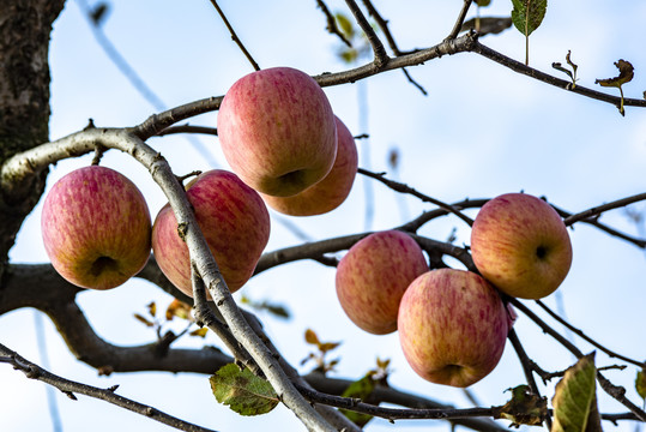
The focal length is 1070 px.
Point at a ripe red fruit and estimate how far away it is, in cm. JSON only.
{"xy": [218, 227], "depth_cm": 71.8}
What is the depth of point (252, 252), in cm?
73.8
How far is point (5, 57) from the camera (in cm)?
96.6
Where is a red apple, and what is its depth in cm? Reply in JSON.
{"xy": [277, 131], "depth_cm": 71.5}
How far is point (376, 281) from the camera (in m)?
0.88
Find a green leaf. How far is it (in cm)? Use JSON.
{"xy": [242, 391], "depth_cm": 62.6}
